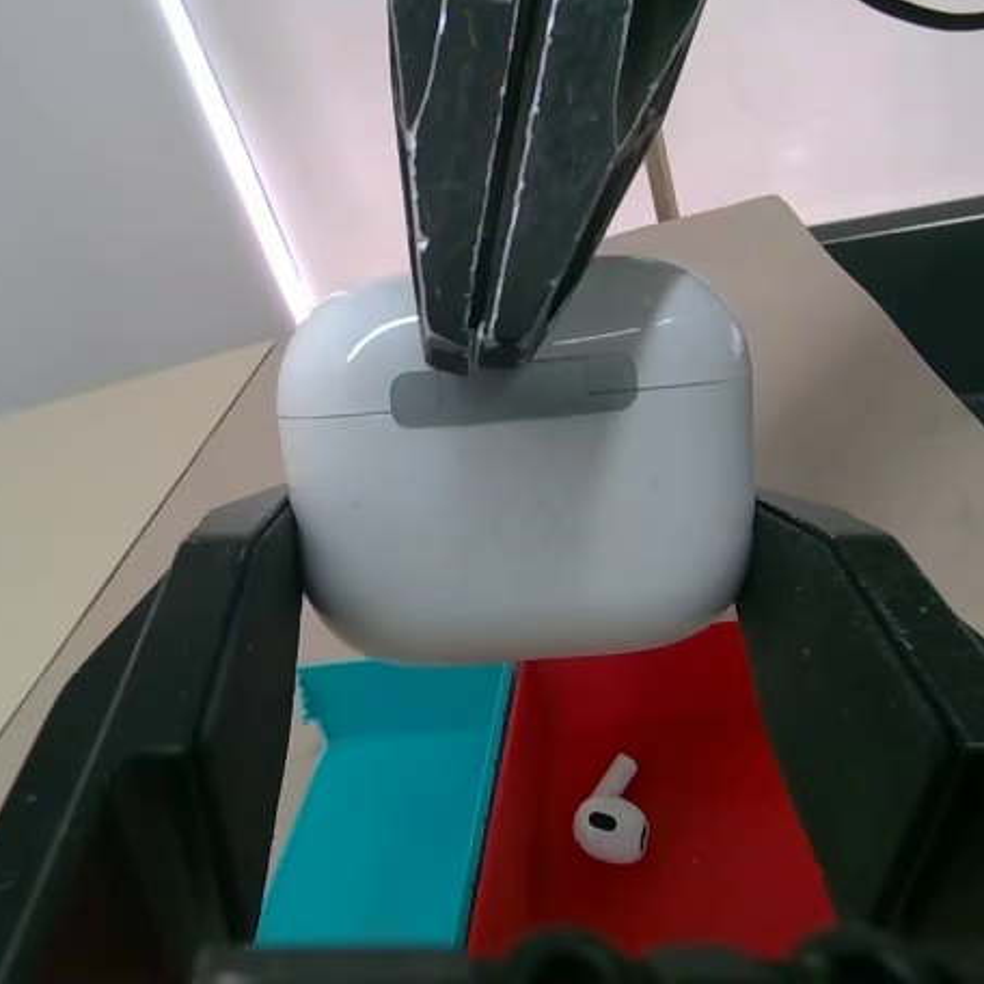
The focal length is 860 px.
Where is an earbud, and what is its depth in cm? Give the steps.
Location: (609, 823)
Endpoints: (611, 764), (611, 862)
Size in the image = 862 − 764 = 98 px
True size ≈ 2.5 cm
Distance from the camera = focal length × true size / size in the image = 860 × 2.5 / 98 = 21.9 cm
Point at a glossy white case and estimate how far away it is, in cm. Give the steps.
Location: (590, 531)
Endpoints: (290, 486), (750, 440)
Size in the image = √((750 − 290)² + (486 − 440)²) = 462 px
True size ≈ 4.8 cm
Distance from the camera = focal length × true size / size in the image = 860 × 4.8 / 462 = 8.9 cm
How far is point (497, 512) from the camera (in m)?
0.090
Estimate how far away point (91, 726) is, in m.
0.063
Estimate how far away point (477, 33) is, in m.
0.071
